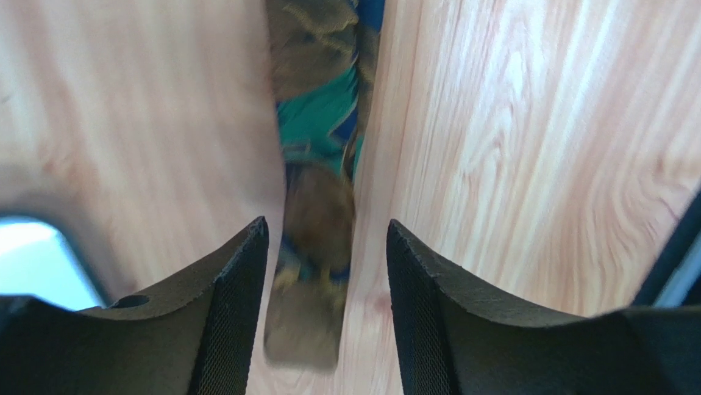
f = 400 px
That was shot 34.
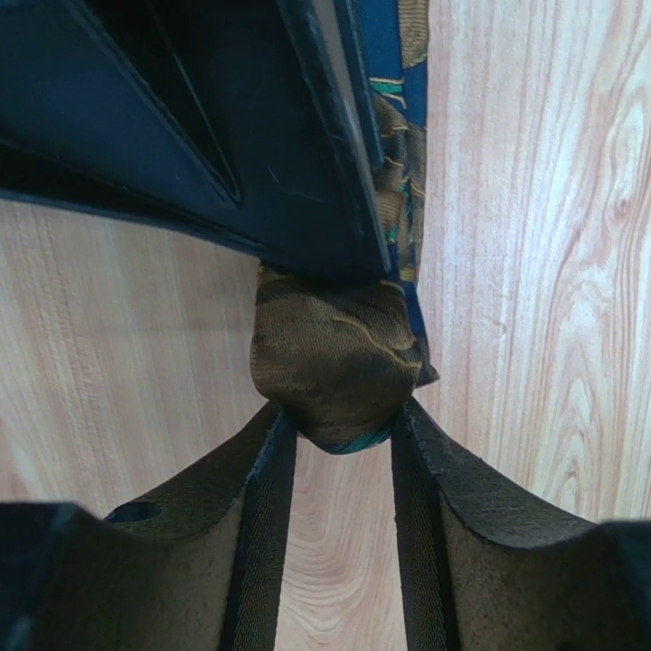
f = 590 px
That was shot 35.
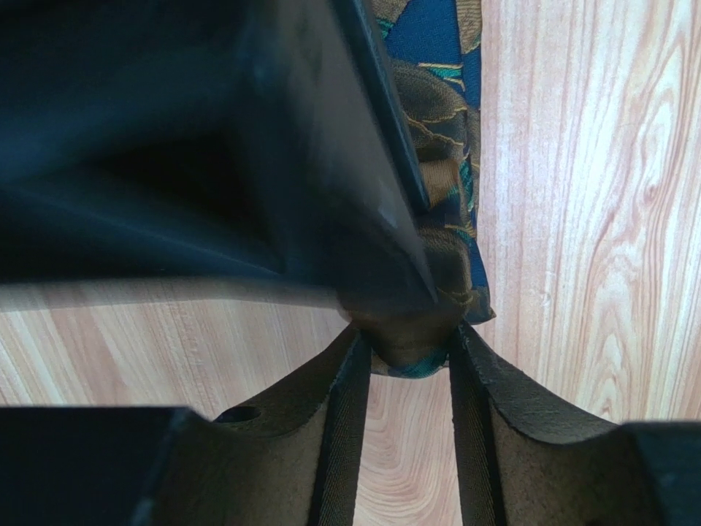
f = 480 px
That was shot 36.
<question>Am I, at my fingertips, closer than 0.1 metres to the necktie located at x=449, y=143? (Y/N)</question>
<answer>Y</answer>
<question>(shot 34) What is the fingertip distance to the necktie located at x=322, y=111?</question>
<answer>0.044 metres</answer>
